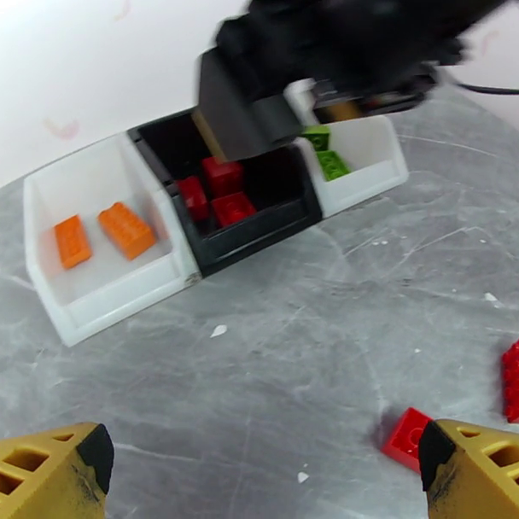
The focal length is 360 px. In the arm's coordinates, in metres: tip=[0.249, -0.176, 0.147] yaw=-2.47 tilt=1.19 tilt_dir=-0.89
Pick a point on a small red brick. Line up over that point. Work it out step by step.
Small red brick: at (405, 434)
Spot straight below the gripper: (271, 488)
Error right in the image: about 0.085 m
Error up in the image: about 0.027 m
Image right, in the arm's axes = (cos(yaw), sin(yaw)) = (cos(-2.47), sin(-2.47)) = (-0.783, -0.622)
Image up, in the arm's axes = (-sin(yaw), cos(yaw)) = (0.622, -0.783)
Move = error right * image right + error up * image up = 0.085 * (-0.783, -0.622) + 0.027 * (0.622, -0.783) = (-0.050, -0.074) m
Target = tip + move = (0.249, -0.176) + (-0.050, -0.074) = (0.199, -0.250) m
Length of the move = sqrt((-0.050)^2 + (-0.074)^2) = 0.089 m
Lined up to begin with (within 0.02 m)? 0.089 >= 0.02, so no
